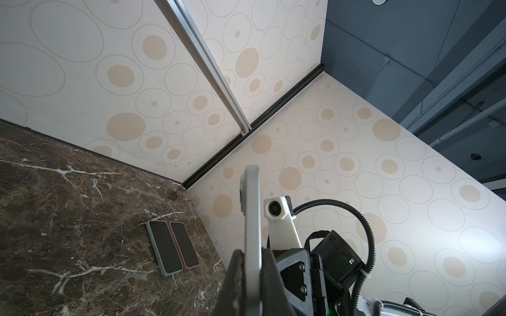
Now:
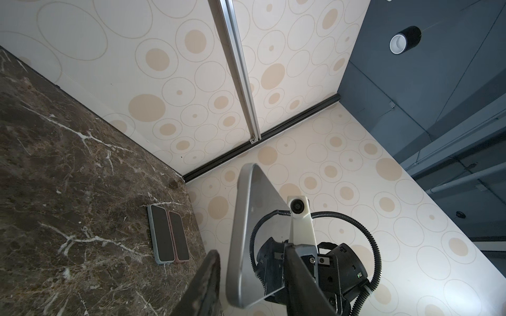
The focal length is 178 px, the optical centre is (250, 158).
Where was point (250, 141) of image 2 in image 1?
[241, 133]
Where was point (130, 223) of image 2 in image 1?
[129, 245]
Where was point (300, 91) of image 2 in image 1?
[280, 71]
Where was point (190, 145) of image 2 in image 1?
[181, 152]
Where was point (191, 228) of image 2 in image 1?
[198, 233]
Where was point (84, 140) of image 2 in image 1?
[64, 175]
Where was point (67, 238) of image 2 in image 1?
[61, 277]
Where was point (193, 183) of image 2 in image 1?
[194, 188]
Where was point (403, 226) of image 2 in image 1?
[409, 184]
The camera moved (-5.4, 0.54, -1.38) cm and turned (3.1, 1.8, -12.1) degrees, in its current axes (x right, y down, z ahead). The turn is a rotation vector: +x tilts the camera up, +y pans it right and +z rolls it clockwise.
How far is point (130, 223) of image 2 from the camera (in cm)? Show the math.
Match in image 1: (129, 245)
Lens distortion: small, but non-square pixels can throw off triangulation
Estimated depth ≈ 40.6 cm
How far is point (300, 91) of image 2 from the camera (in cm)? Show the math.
Match in image 1: (280, 71)
Lens distortion: small, but non-square pixels can throw off triangulation
Estimated depth ≈ 81.6 cm
